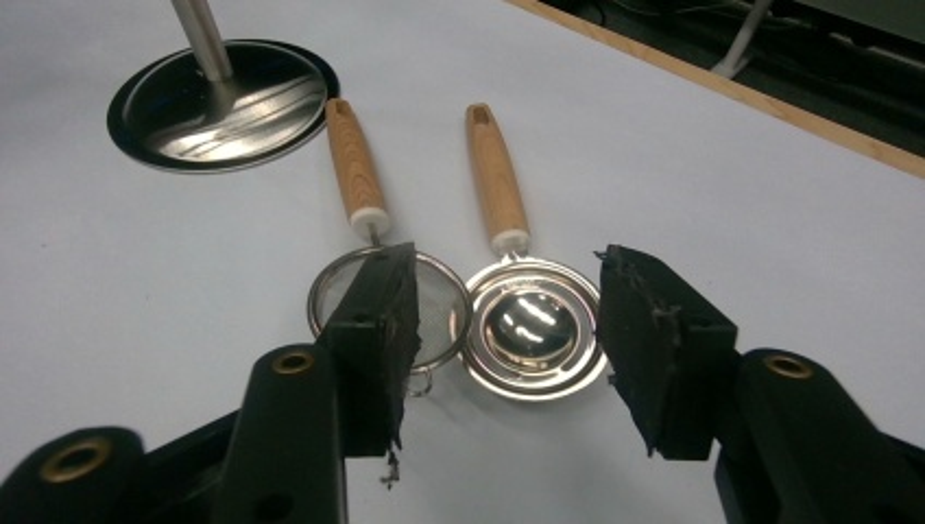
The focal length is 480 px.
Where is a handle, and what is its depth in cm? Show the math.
Pixel: (491, 169)
Edge pixels: (475, 185), (513, 175)
Apparent size = sqrt((513 - 475)^2 + (185 - 175)^2) = 39 px
True size ≈ 2.2 cm
Distance from the camera = focal length * true size / apparent size = 480 * 2.2 / 39 = 27.1 cm
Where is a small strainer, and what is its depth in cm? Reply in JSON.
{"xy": [443, 304], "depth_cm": 22.3}
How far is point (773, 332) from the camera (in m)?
0.23
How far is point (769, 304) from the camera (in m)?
0.24
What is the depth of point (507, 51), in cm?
37.2
